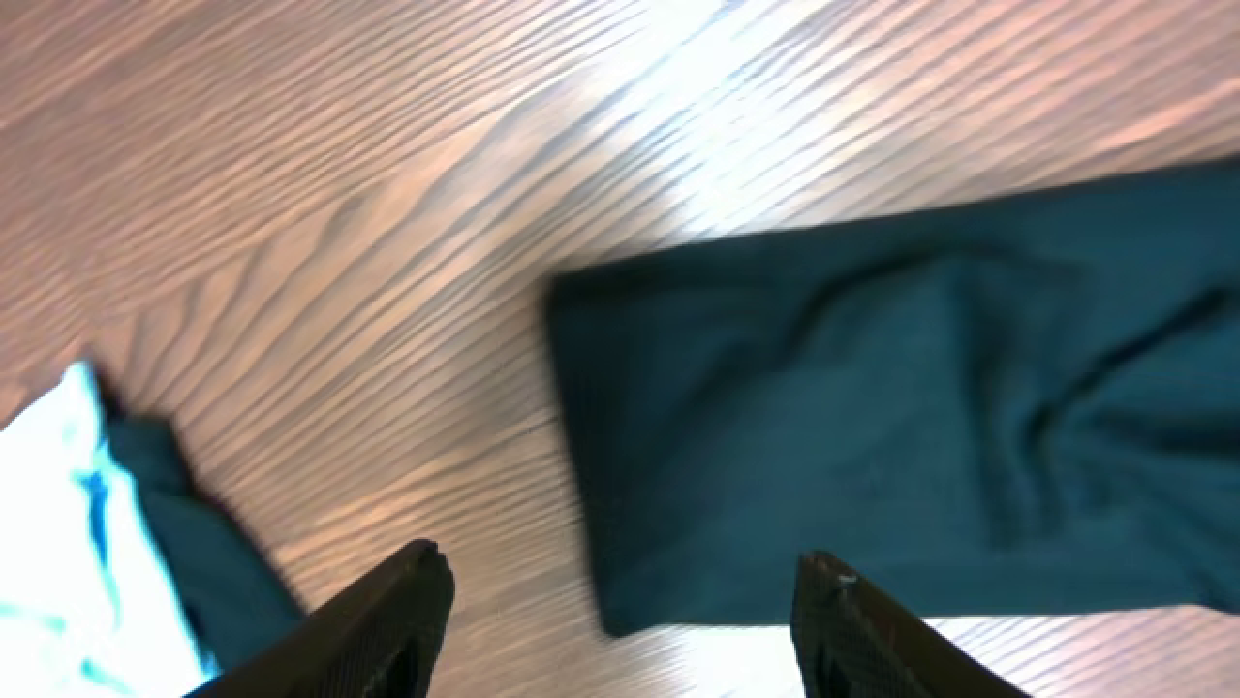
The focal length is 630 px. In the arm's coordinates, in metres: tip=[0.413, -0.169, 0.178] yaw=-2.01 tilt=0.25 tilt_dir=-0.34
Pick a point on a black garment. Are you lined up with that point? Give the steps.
Black garment: at (919, 394)
Spot straight below the gripper: (630, 340)
Gap right in the image ≈ 0.127 m
Gap up in the image ≈ -0.021 m
Image right, in the arm's axes = (cos(yaw), sin(yaw)) = (cos(-2.01), sin(-2.01)) = (-0.425, -0.905)
Image up, in the arm's axes = (-sin(yaw), cos(yaw)) = (0.905, -0.425)
Move = gap right * image right + gap up * image up = 0.127 * (-0.425, -0.905) + (-0.021) * (0.905, -0.425) = (-0.073, -0.106) m
Target = tip + move = (0.413, -0.169) + (-0.073, -0.106) = (0.340, -0.275) m
Distance to move = sqrt((-0.073)^2 + (-0.106)^2) = 0.129 m
Lined up (within 0.02 m)? 0.129 >= 0.02, so no
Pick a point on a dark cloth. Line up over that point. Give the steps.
Dark cloth: at (243, 611)
Spot straight below the gripper: (630, 340)
Gap right in the image ≈ -0.184 m
Gap up in the image ≈ -0.134 m
Image right, in the arm's axes = (cos(yaw), sin(yaw)) = (cos(-2.01), sin(-2.01)) = (-0.425, -0.905)
Image up, in the arm's axes = (-sin(yaw), cos(yaw)) = (0.905, -0.425)
Move = gap right * image right + gap up * image up = -0.184 * (-0.425, -0.905) + (-0.134) * (0.905, -0.425) = (-0.043, 0.223) m
Target = tip + move = (0.413, -0.169) + (-0.043, 0.223) = (0.370, 0.054) m
Distance to move = sqrt((-0.043)^2 + 0.223^2) = 0.227 m
Lined up before the move (within 0.02 m)? 0.227 >= 0.02, so no
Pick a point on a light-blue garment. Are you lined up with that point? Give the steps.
Light-blue garment: at (97, 638)
Spot straight below the gripper: (630, 340)
Gap right in the image ≈ -0.245 m
Gap up in the image ≈ -0.141 m
Image right, in the arm's axes = (cos(yaw), sin(yaw)) = (cos(-2.01), sin(-2.01)) = (-0.425, -0.905)
Image up, in the arm's axes = (-sin(yaw), cos(yaw)) = (0.905, -0.425)
Move = gap right * image right + gap up * image up = -0.245 * (-0.425, -0.905) + (-0.141) * (0.905, -0.425) = (-0.023, 0.282) m
Target = tip + move = (0.413, -0.169) + (-0.023, 0.282) = (0.390, 0.113) m
Distance to move = sqrt((-0.023)^2 + 0.282^2) = 0.283 m
Lined up (within 0.02 m)? 0.283 >= 0.02, so no
